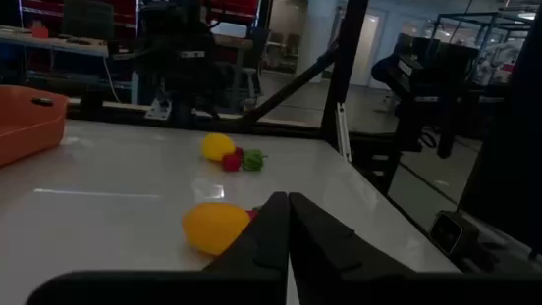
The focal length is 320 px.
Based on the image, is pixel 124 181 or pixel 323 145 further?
pixel 323 145

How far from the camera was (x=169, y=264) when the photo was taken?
33.5 cm

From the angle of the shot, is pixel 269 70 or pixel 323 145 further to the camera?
pixel 269 70

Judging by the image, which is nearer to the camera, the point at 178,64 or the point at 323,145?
the point at 178,64

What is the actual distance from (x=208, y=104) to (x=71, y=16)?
3.086 metres

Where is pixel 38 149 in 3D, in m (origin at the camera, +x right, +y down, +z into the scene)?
(-0.373, -0.005, 0.496)

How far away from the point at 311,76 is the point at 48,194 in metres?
0.577

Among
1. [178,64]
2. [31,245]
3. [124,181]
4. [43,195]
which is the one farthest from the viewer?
[178,64]

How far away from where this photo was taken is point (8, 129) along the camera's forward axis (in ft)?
1.794

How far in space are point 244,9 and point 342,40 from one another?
3012mm

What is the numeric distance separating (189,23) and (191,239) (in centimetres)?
39.8

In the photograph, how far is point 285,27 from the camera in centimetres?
386.7

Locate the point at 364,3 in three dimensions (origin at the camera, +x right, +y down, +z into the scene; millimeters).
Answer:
(207, -329, 705)

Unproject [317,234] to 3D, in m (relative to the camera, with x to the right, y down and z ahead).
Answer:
(0.011, 0.019, 0.075)

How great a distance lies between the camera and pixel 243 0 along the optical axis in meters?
3.386

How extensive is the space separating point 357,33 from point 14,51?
352.9 cm

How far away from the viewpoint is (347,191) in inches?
22.24

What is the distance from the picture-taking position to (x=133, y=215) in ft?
1.326

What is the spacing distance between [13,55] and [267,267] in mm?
3912

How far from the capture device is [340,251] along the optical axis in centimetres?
6.6

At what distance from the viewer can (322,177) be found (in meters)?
0.608

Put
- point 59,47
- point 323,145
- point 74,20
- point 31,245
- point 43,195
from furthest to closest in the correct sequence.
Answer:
point 74,20
point 59,47
point 323,145
point 43,195
point 31,245

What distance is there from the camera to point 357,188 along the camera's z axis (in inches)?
23.03
